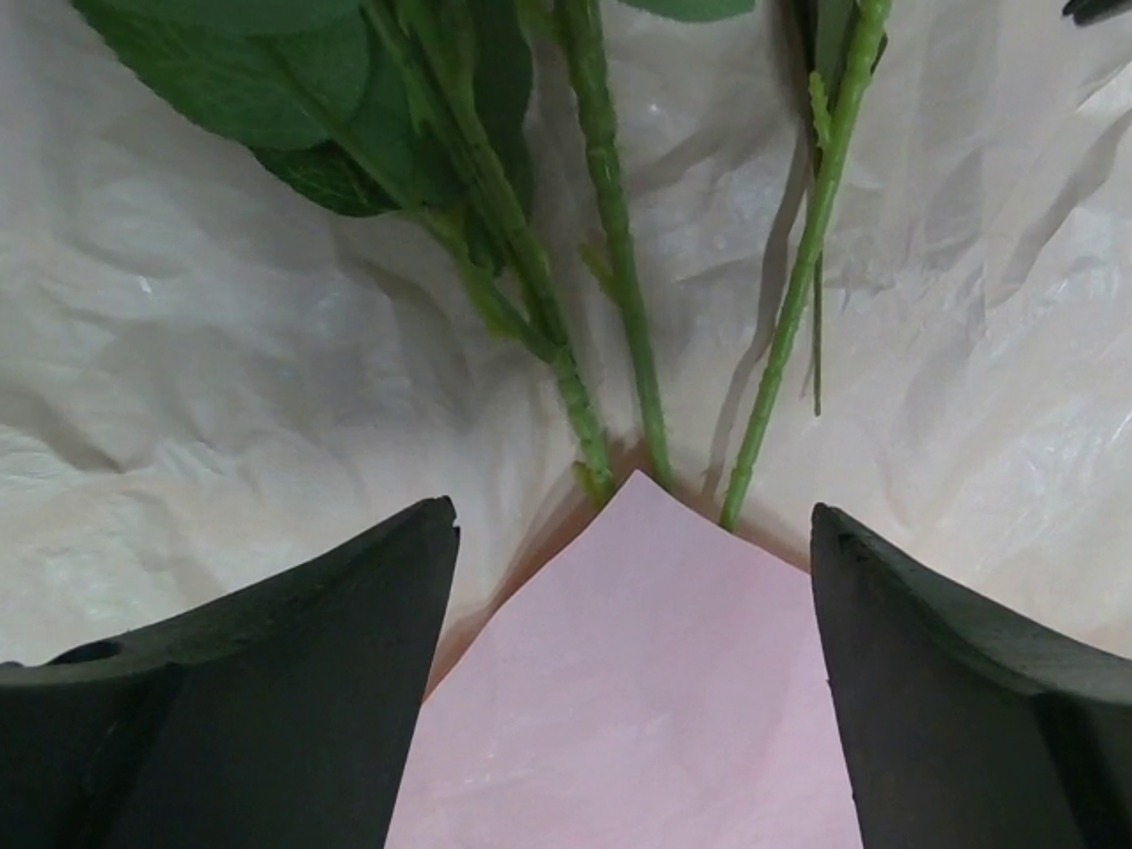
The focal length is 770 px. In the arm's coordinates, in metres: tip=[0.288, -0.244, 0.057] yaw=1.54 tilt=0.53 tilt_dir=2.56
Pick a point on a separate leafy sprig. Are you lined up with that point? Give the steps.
Separate leafy sprig: at (837, 110)
Where the gripper would land: (589, 435)
Error right in the image ≈ 0.055 m
Error up in the image ≈ 0.072 m
Image right, in the arm's axes = (cos(yaw), sin(yaw)) = (cos(1.54), sin(1.54)) = (0.031, 1.000)
Image up, in the arm's axes = (-sin(yaw), cos(yaw)) = (-1.000, 0.031)
Move = error right · image right + error up · image up = 0.055 · (0.031, 1.000) + 0.072 · (-1.000, 0.031) = (-0.070, 0.057) m
Goal = tip + move = (0.288, -0.244) + (-0.070, 0.057) = (0.218, -0.187) m
Length of the move = √((-0.070)² + 0.057²) = 0.090 m
Lined up (within 0.02 m)? 0.090 ≥ 0.02, so no
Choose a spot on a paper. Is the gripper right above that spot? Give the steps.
Paper: at (628, 715)
Where the gripper would land: (589, 435)
Error right in the image ≈ 0.011 m
Error up in the image ≈ -0.107 m
Image right, in the arm's axes = (cos(yaw), sin(yaw)) = (cos(1.54), sin(1.54)) = (0.031, 1.000)
Image up, in the arm's axes = (-sin(yaw), cos(yaw)) = (-1.000, 0.031)
Move = error right · image right + error up · image up = 0.011 · (0.031, 1.000) + (-0.107) · (-1.000, 0.031) = (0.107, 0.008) m
Goal = tip + move = (0.288, -0.244) + (0.107, 0.008) = (0.395, -0.236) m
Length of the move = √(0.107² + 0.008²) = 0.107 m
Lined up (within 0.02 m)? 0.107 ≥ 0.02, so no
